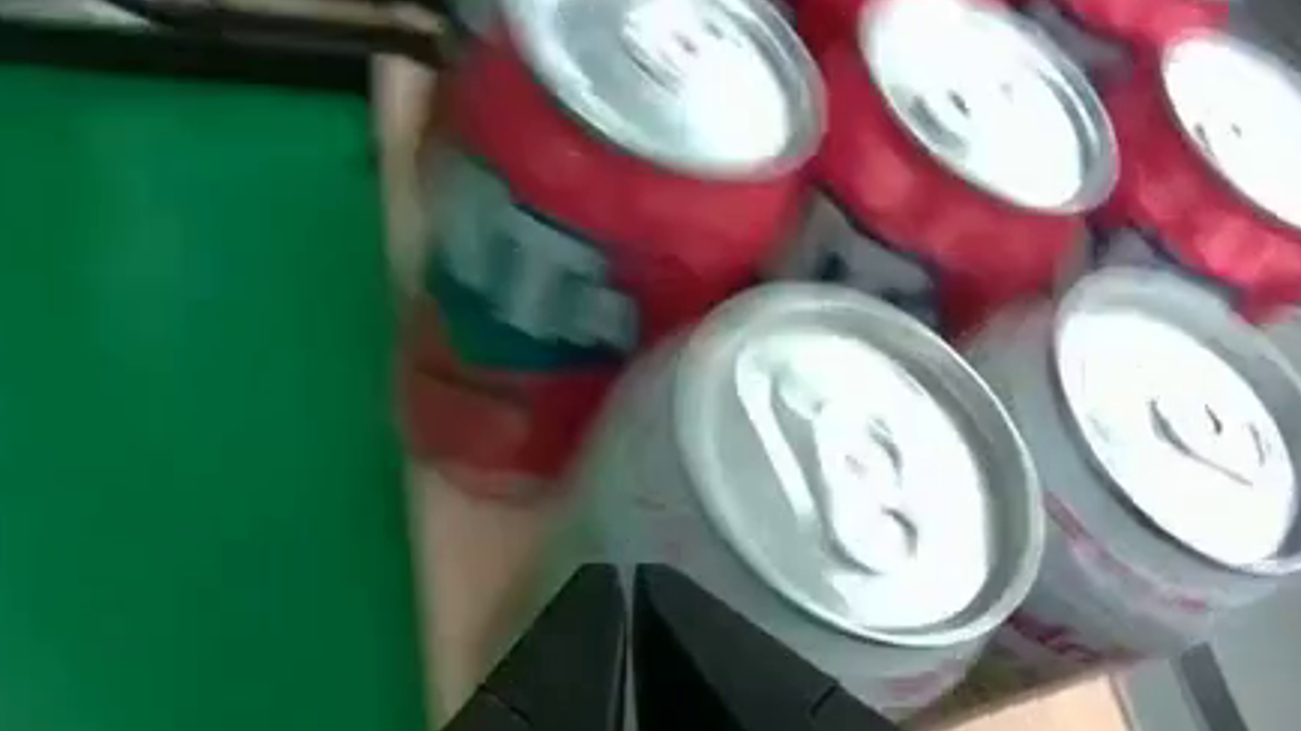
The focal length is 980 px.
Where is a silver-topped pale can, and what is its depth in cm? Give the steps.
Location: (1152, 396)
Opposite edges: (1067, 292), (1164, 654)
Size in pixels = √((1164 − 1067)² + (654 − 292)²) = 375 px
Physical size ≈ 6.2 cm
Depth = focal length × physical size ÷ size in pixels = 980 × 6.2 ÷ 375 = 16.2 cm
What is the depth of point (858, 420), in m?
0.137
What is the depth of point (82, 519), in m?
0.264
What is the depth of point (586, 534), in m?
0.146
